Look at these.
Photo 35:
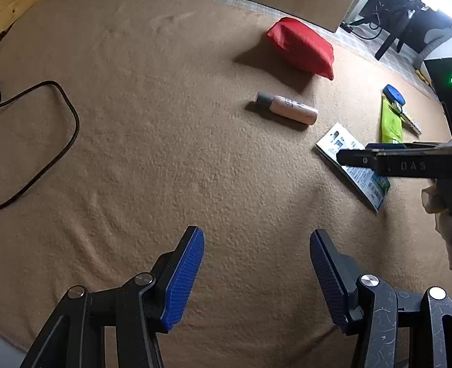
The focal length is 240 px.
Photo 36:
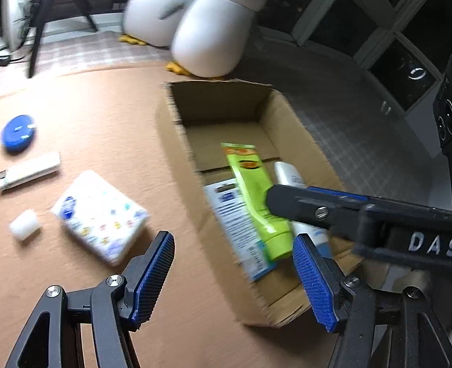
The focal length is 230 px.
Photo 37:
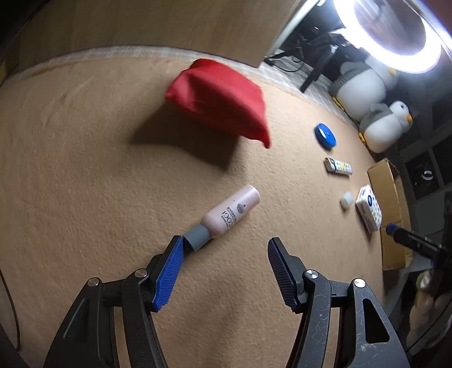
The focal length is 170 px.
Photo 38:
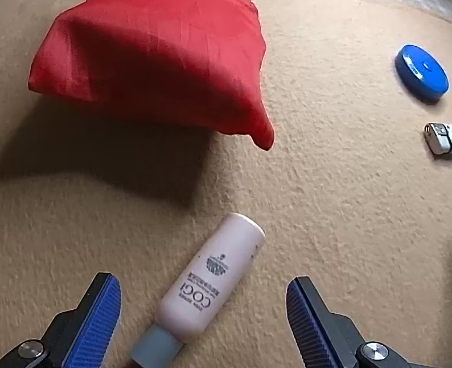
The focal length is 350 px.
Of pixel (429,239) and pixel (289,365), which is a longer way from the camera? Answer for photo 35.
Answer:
pixel (429,239)
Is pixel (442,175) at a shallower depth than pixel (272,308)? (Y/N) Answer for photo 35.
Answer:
Y
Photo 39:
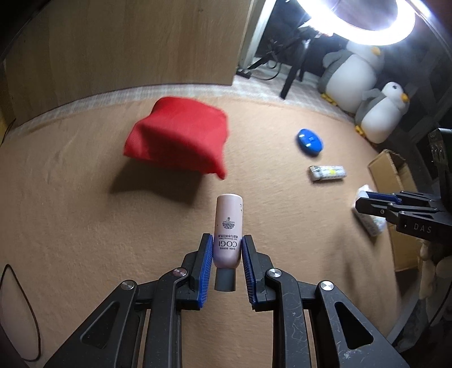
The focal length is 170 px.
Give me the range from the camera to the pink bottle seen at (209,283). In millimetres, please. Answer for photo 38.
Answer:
128 millimetres
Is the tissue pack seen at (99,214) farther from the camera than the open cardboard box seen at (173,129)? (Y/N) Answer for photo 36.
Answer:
N
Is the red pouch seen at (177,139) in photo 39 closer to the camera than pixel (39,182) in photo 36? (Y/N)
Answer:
Y
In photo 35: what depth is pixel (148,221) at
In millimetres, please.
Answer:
190 millimetres
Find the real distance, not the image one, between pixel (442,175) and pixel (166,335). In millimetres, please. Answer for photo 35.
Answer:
246 millimetres
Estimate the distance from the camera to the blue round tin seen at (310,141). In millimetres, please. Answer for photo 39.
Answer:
254 millimetres
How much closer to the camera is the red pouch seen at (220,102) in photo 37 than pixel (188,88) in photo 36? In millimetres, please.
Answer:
111 millimetres
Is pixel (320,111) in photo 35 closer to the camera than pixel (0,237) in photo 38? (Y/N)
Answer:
N
